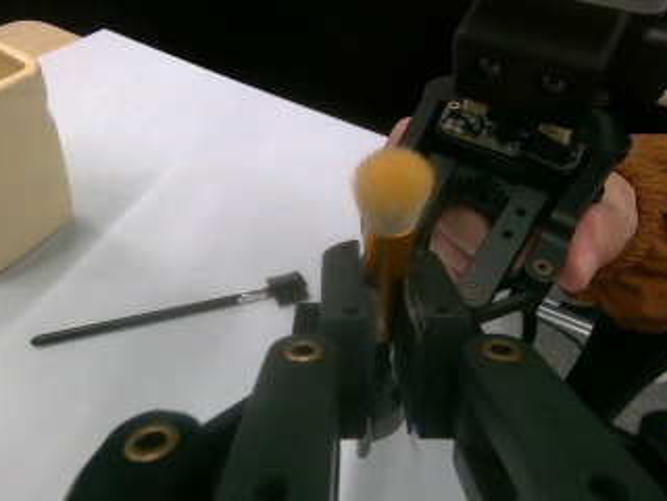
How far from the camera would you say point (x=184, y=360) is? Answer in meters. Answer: 0.257 m.
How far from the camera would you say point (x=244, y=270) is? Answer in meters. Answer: 0.313 m.
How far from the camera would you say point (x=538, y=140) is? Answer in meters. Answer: 0.153 m.
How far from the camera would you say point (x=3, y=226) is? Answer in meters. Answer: 0.246 m.
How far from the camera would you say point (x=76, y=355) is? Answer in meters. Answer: 0.243 m.
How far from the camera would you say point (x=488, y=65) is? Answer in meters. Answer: 0.145 m.
